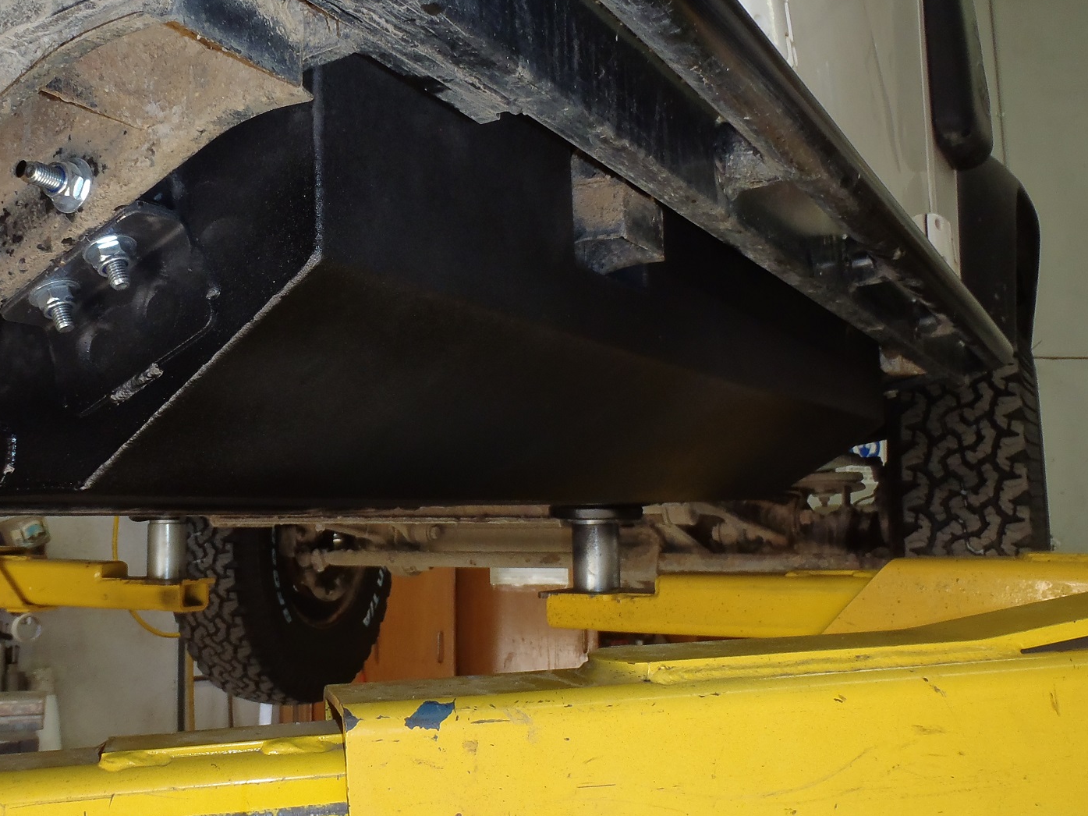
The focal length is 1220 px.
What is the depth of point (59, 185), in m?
0.515
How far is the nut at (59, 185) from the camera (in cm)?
52.7
